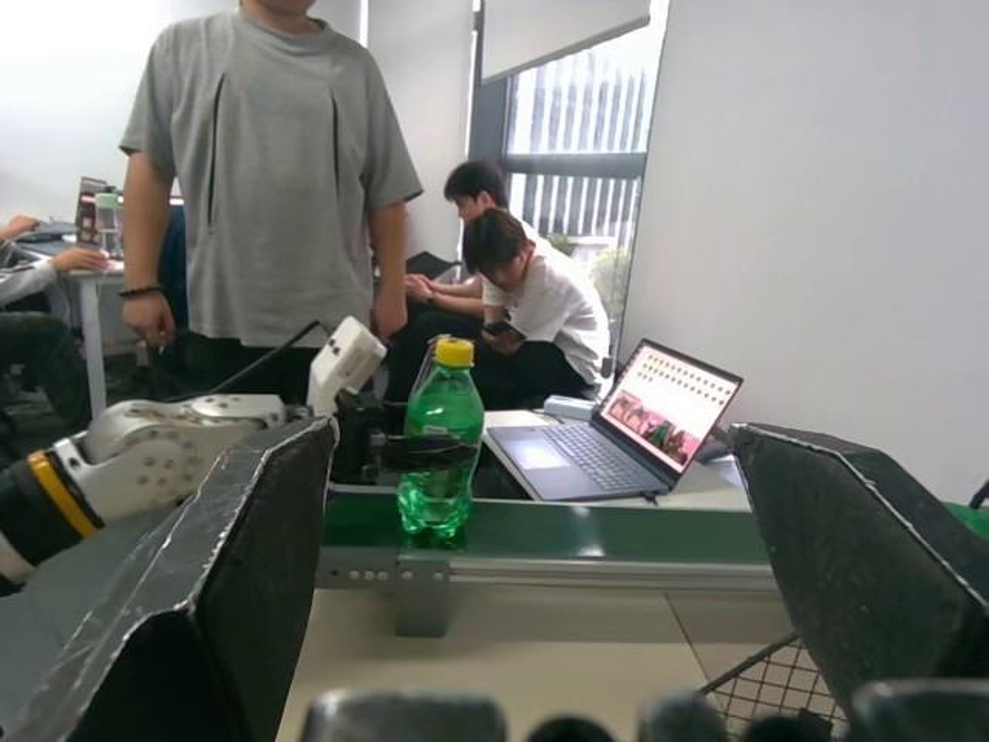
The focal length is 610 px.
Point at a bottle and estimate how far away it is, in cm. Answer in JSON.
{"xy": [444, 405], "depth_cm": 46.3}
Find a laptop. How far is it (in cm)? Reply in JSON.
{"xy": [640, 441], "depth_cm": 123.3}
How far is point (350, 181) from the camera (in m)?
1.106
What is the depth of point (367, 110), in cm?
109.8
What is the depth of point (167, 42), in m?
1.027
